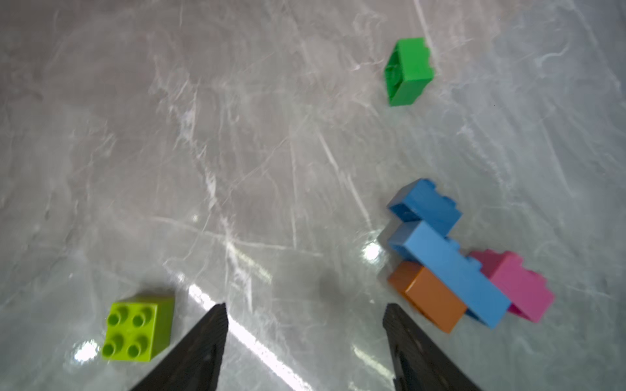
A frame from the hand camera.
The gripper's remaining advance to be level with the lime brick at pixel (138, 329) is 2.5 centimetres.
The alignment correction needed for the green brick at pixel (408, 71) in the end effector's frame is 7.0 centimetres to the right and 8.9 centimetres up.
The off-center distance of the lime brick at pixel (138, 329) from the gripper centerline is 10.8 centimetres to the left.
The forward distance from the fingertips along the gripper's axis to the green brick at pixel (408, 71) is 11.0 centimetres.
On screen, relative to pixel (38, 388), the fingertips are higher.
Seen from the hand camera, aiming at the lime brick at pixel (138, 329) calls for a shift down.
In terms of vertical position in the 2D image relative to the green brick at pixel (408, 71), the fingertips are further down.
